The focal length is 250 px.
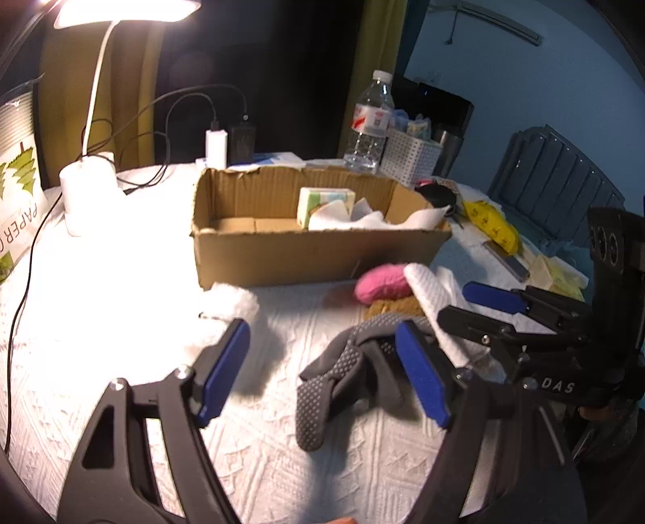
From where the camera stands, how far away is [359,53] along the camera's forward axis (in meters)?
0.710

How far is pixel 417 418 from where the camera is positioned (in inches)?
5.90

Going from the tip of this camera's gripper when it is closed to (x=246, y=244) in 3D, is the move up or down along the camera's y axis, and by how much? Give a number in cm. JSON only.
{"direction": "up", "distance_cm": 4.6}

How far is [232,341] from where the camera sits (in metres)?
0.095

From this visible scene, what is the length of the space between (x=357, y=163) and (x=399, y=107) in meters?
1.395

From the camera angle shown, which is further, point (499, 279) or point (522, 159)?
point (522, 159)

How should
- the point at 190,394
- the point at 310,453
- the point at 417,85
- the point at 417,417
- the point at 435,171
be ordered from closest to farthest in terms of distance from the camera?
the point at 190,394, the point at 310,453, the point at 417,417, the point at 435,171, the point at 417,85

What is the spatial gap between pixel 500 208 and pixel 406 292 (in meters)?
0.445

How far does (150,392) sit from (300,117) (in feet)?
3.216

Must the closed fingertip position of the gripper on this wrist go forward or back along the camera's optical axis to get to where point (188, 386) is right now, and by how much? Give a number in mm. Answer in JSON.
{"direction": "back", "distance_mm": 64}

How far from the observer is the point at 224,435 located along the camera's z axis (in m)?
0.117

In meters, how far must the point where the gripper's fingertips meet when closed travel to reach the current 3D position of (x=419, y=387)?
0.064

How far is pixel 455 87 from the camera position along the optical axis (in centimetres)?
142.8

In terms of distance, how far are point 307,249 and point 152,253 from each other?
16.6 centimetres

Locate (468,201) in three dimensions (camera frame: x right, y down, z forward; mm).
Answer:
(319, -127, 455)

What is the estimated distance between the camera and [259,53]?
1.892 feet

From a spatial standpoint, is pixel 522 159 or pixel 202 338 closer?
pixel 202 338

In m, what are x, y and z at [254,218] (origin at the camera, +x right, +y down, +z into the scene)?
(-0.080, -0.051, 0.292)

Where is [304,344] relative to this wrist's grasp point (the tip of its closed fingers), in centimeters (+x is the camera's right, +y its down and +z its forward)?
(-1.2, 3.1, 5.5)

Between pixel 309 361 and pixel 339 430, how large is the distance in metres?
0.058

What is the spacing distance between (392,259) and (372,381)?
0.129 metres

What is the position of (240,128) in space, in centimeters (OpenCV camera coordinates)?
(-12.0, -19.7, 32.0)

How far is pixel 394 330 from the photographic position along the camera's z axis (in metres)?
0.154

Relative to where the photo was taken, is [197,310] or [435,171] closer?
[197,310]

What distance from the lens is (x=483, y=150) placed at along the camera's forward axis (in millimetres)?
1581

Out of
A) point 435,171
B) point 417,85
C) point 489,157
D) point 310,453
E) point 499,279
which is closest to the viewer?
point 310,453

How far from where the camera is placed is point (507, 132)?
137.5 cm
